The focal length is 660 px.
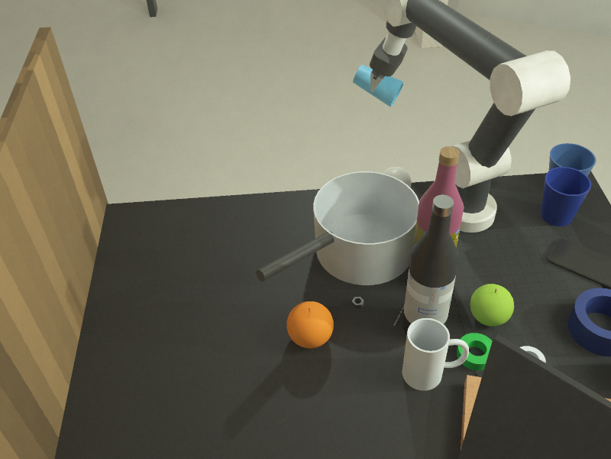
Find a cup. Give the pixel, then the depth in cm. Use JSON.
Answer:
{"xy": [561, 203], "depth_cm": 129.6}

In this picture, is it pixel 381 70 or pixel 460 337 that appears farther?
pixel 381 70

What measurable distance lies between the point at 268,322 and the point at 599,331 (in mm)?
565

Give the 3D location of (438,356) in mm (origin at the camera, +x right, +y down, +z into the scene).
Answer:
(206, 197, 1030)

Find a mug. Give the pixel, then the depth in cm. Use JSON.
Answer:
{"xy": [428, 363], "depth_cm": 103.9}

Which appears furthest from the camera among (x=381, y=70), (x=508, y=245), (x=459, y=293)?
(x=381, y=70)

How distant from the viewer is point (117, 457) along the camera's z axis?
1.028 metres

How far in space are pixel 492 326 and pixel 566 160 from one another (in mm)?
481

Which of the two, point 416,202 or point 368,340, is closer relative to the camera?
point 368,340

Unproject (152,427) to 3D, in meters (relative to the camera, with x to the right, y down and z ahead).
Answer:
(-0.245, 0.316, 1.062)

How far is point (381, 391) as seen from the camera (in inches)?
43.16

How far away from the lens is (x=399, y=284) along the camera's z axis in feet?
4.120

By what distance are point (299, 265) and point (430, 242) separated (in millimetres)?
352

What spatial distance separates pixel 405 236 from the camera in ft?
3.915

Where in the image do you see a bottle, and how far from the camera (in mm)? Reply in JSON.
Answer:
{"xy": [432, 268], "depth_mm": 1028}

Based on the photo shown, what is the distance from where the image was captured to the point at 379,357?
44.99 inches

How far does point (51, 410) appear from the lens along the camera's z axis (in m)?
1.032

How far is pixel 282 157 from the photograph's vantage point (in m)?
2.771

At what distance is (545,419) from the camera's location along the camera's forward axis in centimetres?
64.8

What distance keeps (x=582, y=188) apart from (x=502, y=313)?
365mm
